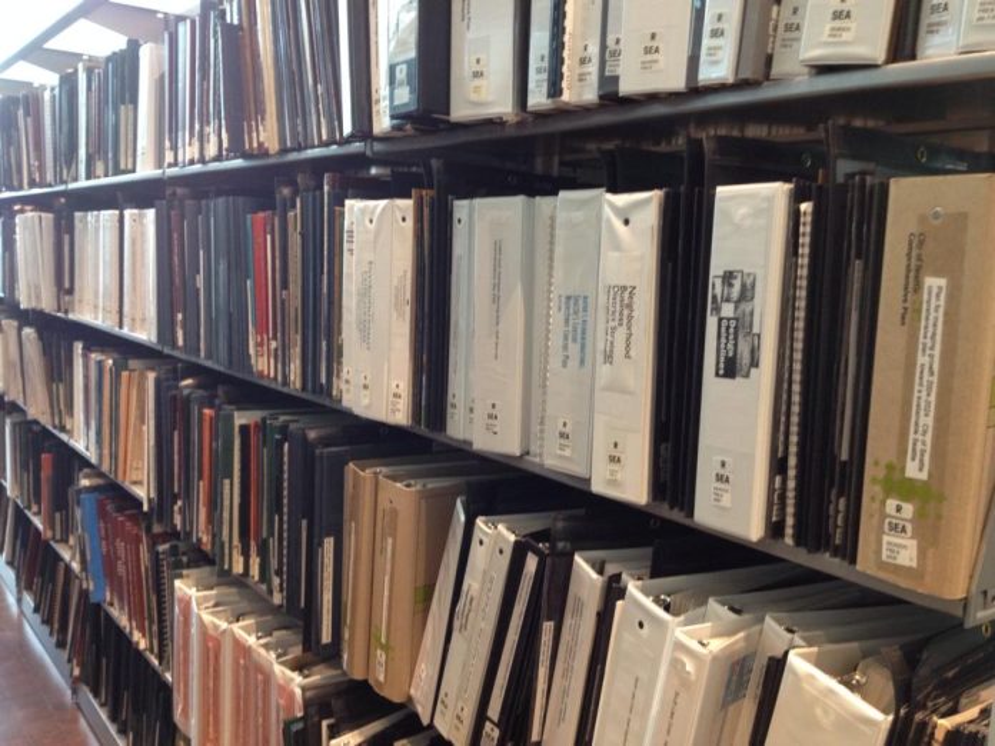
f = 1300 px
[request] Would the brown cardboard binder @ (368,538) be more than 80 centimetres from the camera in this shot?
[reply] yes
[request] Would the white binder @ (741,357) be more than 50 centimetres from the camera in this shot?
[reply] yes
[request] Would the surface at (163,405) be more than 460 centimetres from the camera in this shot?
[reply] no
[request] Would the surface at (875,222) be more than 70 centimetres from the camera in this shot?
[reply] yes
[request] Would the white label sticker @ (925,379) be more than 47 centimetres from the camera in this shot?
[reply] yes
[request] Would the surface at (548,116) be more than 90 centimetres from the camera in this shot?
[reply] yes
